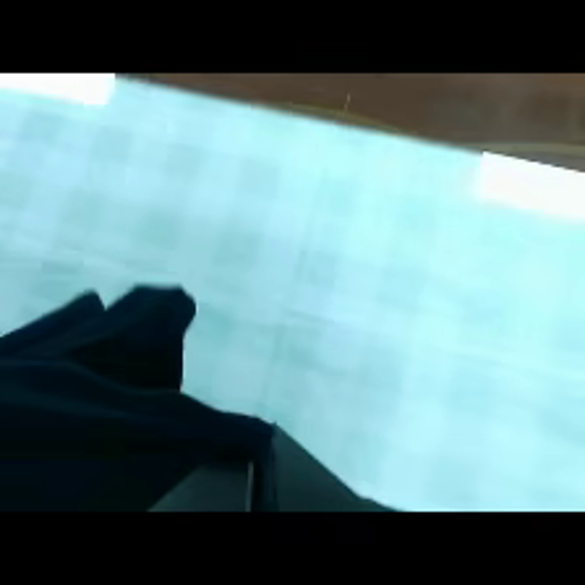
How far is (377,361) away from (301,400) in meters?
0.08

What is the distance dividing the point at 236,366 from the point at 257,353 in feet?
0.07

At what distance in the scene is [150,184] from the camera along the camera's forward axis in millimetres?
601

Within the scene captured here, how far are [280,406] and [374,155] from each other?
0.871 ft

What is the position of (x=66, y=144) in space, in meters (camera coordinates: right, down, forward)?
(-0.192, -0.185, 0.616)

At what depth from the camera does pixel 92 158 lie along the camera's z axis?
611 mm

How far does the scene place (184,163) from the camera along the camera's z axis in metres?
0.61

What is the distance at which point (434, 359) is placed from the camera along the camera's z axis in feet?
1.74

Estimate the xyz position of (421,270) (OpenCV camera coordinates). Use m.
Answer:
(0.156, -0.051, 0.557)

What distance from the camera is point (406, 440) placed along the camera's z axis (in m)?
0.51

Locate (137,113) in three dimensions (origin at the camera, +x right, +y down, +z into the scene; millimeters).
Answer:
(-121, -219, 621)

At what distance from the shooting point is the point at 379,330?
21.29 inches

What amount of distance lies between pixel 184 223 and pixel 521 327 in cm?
32.7

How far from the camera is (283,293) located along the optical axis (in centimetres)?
55.7

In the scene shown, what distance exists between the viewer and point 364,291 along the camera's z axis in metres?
0.55

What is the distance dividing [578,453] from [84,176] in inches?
20.47

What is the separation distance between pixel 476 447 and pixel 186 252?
315mm

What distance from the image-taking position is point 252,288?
0.56 meters
